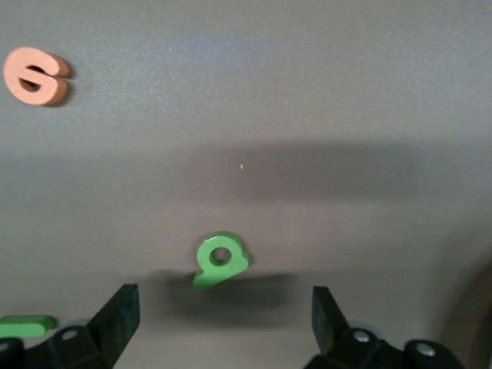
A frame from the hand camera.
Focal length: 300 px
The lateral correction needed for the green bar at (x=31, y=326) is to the left.
